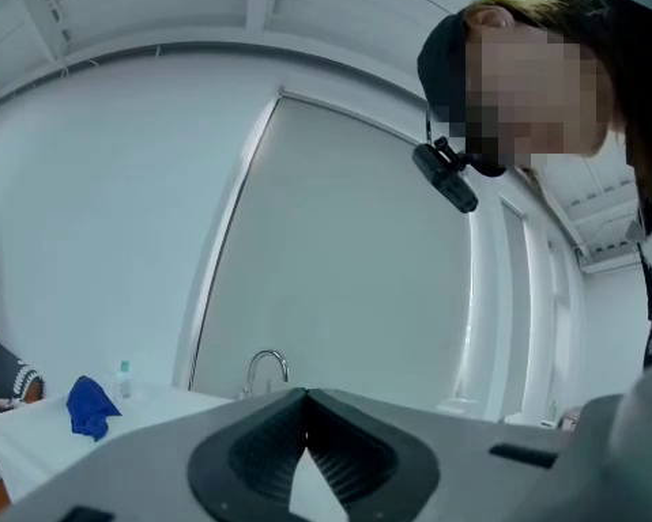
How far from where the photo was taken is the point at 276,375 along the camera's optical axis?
0.760m

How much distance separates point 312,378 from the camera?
0.806 meters

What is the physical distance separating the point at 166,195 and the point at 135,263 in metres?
0.291

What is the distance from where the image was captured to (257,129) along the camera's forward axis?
1.008 m

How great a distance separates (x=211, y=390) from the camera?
655mm

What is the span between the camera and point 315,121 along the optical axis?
4.043 ft

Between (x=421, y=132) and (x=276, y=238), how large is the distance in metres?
1.399

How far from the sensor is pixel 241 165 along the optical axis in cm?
92.8

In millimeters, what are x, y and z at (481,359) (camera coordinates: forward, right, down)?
(1078, 1018, 593)

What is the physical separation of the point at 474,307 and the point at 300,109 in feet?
5.786

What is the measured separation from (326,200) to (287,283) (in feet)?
1.592

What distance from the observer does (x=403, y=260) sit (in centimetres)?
113.7

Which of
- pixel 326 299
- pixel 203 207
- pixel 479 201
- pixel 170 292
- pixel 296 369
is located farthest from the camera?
pixel 479 201

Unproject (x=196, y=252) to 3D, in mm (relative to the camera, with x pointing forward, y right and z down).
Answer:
(645, -451, -42)

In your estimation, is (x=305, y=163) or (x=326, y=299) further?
(x=305, y=163)

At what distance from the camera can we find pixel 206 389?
65.0cm

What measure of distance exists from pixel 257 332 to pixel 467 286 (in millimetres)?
1366

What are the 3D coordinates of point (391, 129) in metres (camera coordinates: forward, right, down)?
(1.425, 0.497, -0.987)

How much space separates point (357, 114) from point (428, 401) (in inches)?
75.33

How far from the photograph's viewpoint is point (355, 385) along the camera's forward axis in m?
0.861

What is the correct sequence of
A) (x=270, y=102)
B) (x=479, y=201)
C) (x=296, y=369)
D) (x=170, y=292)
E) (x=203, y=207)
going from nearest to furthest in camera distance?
(x=170, y=292) < (x=203, y=207) < (x=296, y=369) < (x=270, y=102) < (x=479, y=201)

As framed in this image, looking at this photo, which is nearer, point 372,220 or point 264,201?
point 264,201

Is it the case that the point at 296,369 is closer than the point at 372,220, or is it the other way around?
the point at 296,369
